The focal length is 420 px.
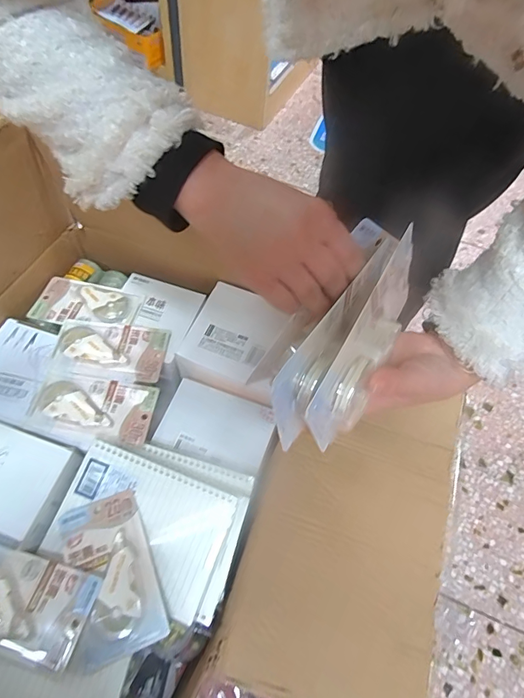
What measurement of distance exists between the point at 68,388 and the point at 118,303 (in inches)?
6.02

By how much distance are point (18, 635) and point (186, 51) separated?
4.749 feet

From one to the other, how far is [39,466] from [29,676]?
8.35 inches

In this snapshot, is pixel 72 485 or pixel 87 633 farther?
pixel 72 485

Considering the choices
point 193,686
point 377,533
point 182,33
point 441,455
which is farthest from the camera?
point 182,33

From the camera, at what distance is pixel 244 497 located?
51.6 centimetres

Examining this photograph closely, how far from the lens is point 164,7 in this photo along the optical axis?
1219 millimetres

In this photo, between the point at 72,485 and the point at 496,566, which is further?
the point at 496,566

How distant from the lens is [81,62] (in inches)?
10.39

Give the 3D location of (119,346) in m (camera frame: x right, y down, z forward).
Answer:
(-0.212, -0.004, 0.622)

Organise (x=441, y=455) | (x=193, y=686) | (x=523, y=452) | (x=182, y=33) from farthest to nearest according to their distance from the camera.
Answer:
(x=182, y=33) → (x=523, y=452) → (x=441, y=455) → (x=193, y=686)

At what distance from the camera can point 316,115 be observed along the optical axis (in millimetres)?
1480

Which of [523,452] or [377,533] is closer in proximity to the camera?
[377,533]

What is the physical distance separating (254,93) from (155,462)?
1.25m

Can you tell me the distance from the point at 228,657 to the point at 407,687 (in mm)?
186

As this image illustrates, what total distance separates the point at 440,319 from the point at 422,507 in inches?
11.26

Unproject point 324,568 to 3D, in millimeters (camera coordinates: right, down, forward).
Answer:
(70, 249, 472)

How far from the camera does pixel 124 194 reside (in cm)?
28.9

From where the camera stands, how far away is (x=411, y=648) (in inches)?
17.30

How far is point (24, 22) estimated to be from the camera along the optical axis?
0.25m

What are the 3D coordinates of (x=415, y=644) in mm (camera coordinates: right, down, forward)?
(163, 314, 442)

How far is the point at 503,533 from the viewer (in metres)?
0.78

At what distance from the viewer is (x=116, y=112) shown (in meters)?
0.26
